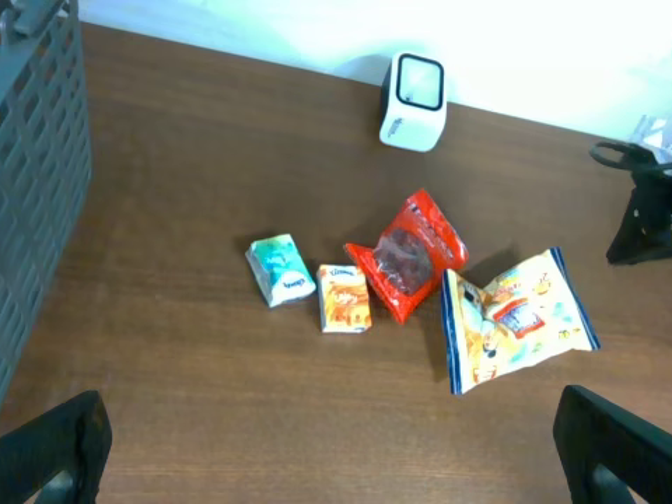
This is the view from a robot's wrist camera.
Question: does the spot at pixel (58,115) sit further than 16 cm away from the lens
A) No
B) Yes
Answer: B

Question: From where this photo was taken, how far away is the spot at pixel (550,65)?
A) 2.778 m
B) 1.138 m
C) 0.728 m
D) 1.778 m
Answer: C

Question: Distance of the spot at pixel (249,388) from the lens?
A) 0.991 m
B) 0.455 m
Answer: B

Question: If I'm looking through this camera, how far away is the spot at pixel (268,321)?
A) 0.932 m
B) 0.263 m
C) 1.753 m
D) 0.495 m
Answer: D

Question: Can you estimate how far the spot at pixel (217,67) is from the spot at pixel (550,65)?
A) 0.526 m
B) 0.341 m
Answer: A

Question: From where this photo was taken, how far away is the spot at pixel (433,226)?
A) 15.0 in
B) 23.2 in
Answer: B

